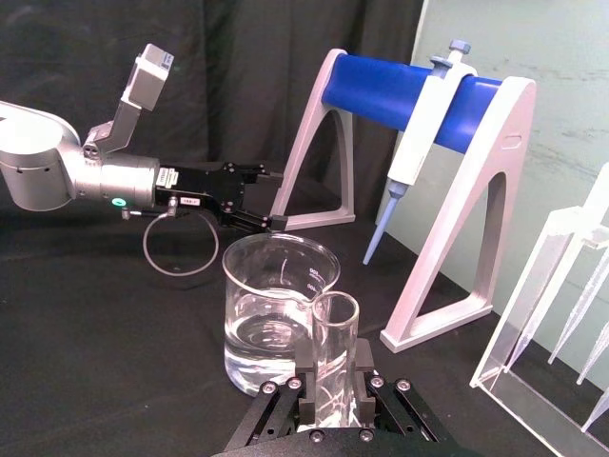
**The spot at pixel <385, 181> and the test tube @ <333, 358>: which one is nearer to the camera?**
The test tube @ <333, 358>.

**Find the distance between the spot at pixel <235, 14> and the camera. Report lengths in millimeters.**
Around 755 mm.

**Am I right that the spot at pixel <228, 81> is closer to the camera than the spot at pixel <376, 176>, or not? (yes/no)**
Yes.

**Give the 3D distance separating the test tube @ <333, 358> and the spot at pixel <579, 48>. Report lengths in millimeters.**
Around 738 mm.

**The spot at pixel <244, 278> is how far from the spot at pixel <228, 81> (millimeters)?**
Around 617 mm.

